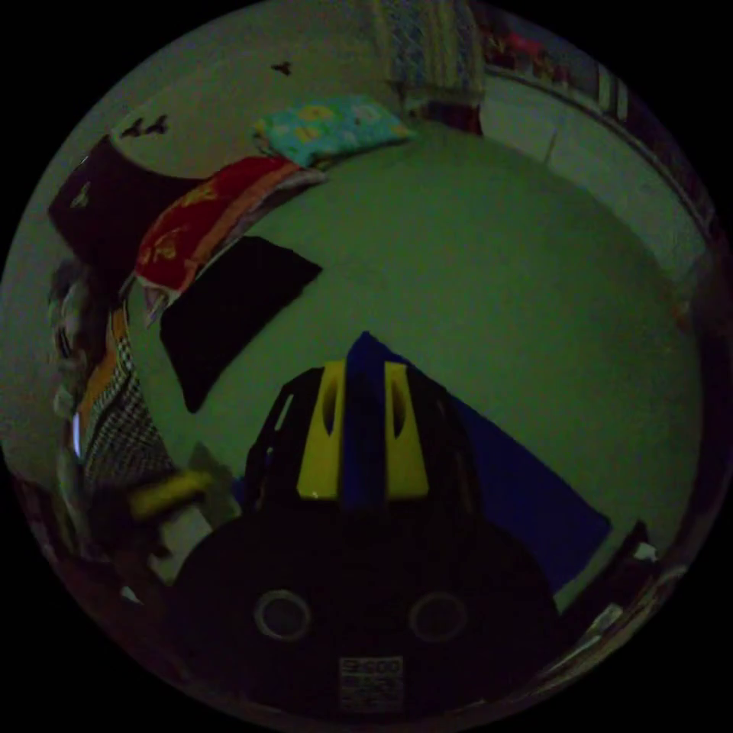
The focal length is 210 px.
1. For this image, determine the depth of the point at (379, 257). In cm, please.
33.7 cm.
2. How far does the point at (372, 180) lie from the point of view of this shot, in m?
0.451 m.
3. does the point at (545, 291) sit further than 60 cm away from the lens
No.
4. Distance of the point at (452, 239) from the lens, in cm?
33.2 cm.
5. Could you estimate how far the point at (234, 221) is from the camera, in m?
0.433 m.
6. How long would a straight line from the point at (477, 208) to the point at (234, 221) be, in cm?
61.6 cm.
